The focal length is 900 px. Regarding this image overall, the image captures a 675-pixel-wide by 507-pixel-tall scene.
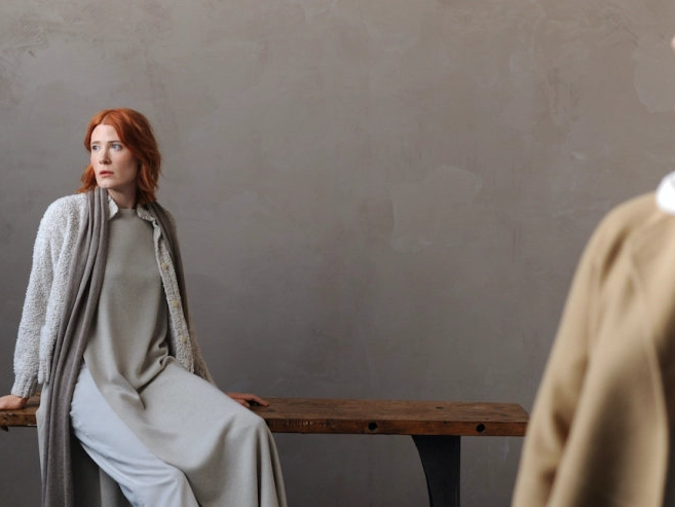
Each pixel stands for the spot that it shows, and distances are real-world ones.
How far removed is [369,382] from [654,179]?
1574 millimetres

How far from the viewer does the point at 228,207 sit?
399cm

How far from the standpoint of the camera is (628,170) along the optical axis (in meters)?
4.02

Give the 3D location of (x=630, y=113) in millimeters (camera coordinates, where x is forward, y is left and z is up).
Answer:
(4008, -1308, 624)

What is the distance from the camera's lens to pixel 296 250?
4.00 meters

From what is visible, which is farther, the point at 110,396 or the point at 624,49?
the point at 624,49

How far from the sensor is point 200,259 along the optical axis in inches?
158

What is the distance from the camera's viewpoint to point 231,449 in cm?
283

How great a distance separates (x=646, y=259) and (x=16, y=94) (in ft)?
11.1

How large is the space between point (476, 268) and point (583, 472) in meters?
2.81

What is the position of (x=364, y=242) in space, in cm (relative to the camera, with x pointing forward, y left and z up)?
(399, -12, 5)

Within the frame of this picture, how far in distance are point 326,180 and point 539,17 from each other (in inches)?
47.2

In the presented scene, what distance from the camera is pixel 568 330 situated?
1.32m

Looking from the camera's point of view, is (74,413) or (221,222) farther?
(221,222)

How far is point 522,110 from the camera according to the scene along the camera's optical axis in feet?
13.1

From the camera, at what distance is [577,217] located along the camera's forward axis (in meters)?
4.03

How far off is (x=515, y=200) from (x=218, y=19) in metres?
1.55

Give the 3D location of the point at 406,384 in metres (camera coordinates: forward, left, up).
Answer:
(4.05, -0.31, -0.59)

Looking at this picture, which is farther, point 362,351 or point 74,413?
point 362,351

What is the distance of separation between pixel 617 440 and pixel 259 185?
2919 mm

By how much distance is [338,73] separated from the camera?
3.99 metres
